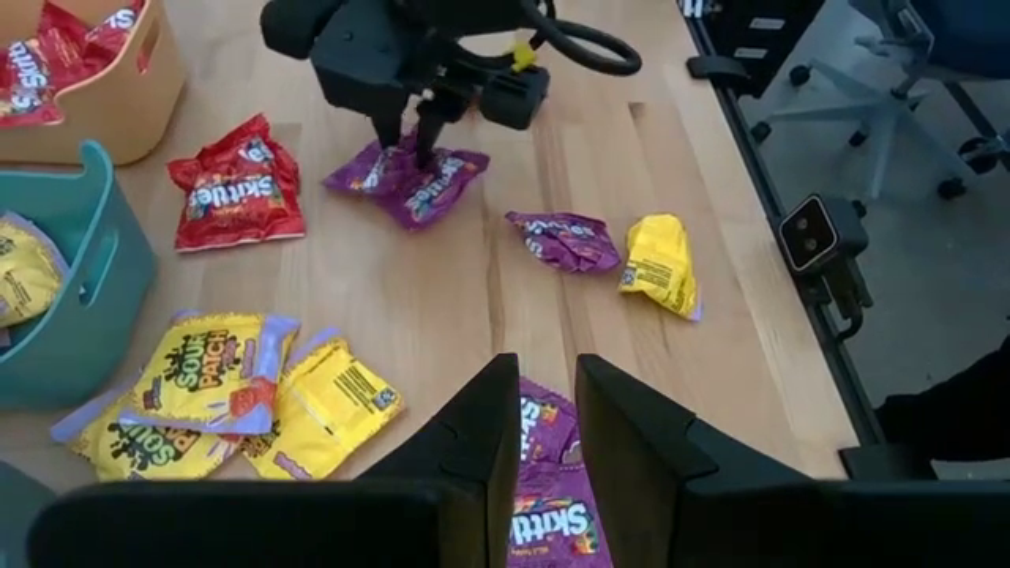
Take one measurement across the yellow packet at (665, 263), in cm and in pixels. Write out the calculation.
Physical size ≈ 6.4 cm
Endpoints: (660, 303), (673, 215)
Size in pixels = √((673 - 660)² + (303 - 215)²) = 89 px
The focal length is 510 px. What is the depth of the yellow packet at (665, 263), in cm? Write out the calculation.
Distance from the camera = focal length · physical size / size in pixels = 510 · 6.4 / 89 = 36.7 cm
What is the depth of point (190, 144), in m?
0.388
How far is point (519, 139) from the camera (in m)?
0.430
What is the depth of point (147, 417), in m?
0.272
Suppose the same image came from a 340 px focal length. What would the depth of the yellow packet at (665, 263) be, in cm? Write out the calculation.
Distance from the camera = focal length · physical size / size in pixels = 340 · 6.4 / 89 = 24.4 cm
